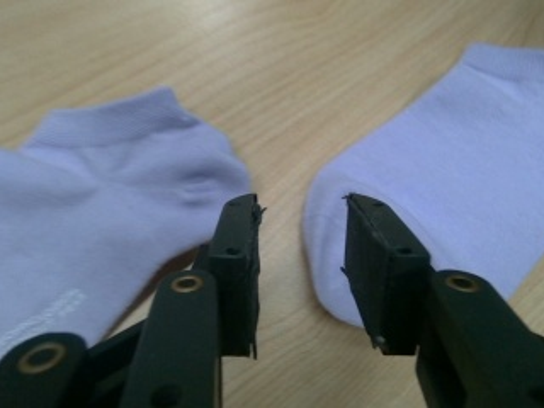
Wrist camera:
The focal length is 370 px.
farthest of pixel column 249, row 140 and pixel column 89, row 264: Pixel column 249, row 140.
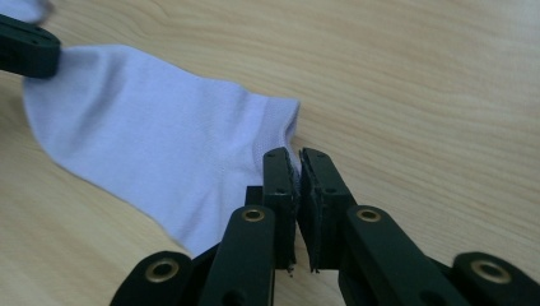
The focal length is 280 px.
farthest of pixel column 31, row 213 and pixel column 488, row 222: Pixel column 31, row 213.
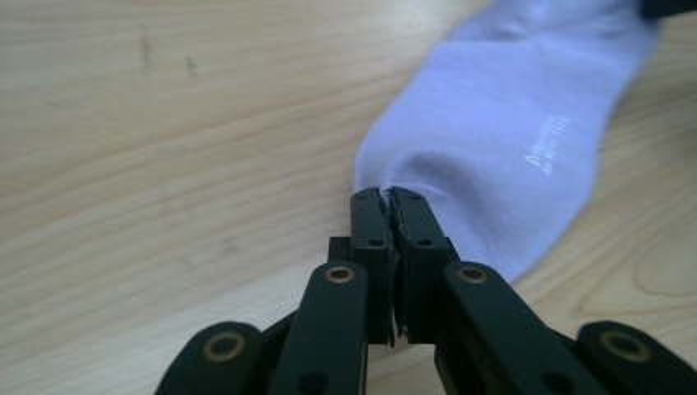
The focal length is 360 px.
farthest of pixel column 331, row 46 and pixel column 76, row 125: Pixel column 331, row 46.
